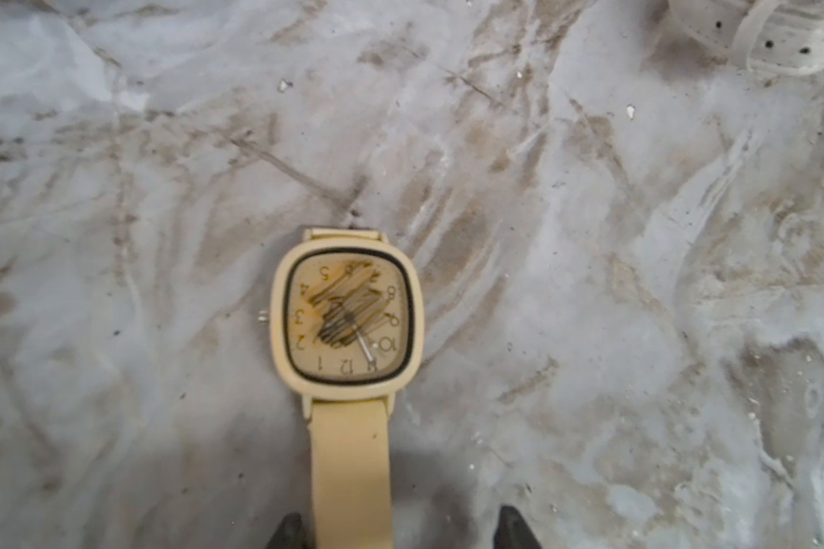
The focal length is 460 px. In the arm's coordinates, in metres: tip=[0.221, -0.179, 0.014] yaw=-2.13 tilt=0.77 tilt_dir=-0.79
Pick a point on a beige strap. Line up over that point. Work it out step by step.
Beige strap: at (353, 489)
Where the gripper would land: (393, 536)
Gap right in the picture ≈ -0.009 m
Gap up in the picture ≈ 0.009 m
Picture right, in the arm's axes = (cos(yaw), sin(yaw)) = (cos(-2.13), sin(-2.13)) = (-0.531, -0.848)
Picture up, in the arm's axes = (-sin(yaw), cos(yaw)) = (0.848, -0.531)
Move = gap right × picture right + gap up × picture up = -0.009 × (-0.531, -0.848) + 0.009 × (0.848, -0.531) = (0.012, 0.003) m
New position = tip + move = (0.221, -0.179) + (0.012, 0.003) = (0.233, -0.176) m
Length of the move = √(0.012² + 0.003²) = 0.012 m
Already lined up (within 0.02 m)? 0.012 < 0.02, so yes
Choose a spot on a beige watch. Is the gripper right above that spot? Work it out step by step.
Beige watch: at (346, 315)
Where the gripper would land: (393, 536)
Gap right in the picture ≈ -0.012 m
Gap up in the picture ≈ 0.041 m
Picture right, in the arm's axes = (cos(yaw), sin(yaw)) = (cos(-2.13), sin(-2.13)) = (-0.531, -0.848)
Picture up, in the arm's axes = (-sin(yaw), cos(yaw)) = (0.848, -0.531)
Move = gap right × picture right + gap up × picture up = -0.012 × (-0.531, -0.848) + 0.041 × (0.848, -0.531) = (0.041, -0.012) m
New position = tip + move = (0.221, -0.179) + (0.041, -0.012) = (0.262, -0.191) m
Length of the move = √(0.041² + (-0.012)²) = 0.043 m
Lined up (within 0.02 m)? 0.043 ≥ 0.02, so no
